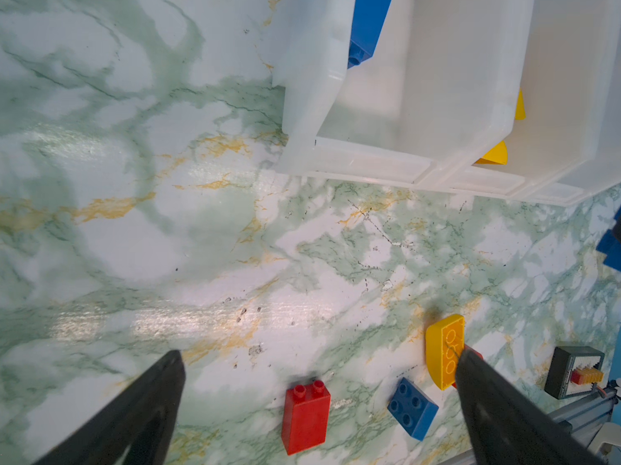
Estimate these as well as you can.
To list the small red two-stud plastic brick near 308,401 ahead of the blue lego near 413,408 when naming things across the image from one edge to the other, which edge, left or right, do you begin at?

Left

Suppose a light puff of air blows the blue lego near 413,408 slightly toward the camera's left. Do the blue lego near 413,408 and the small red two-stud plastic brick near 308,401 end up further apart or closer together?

Closer together

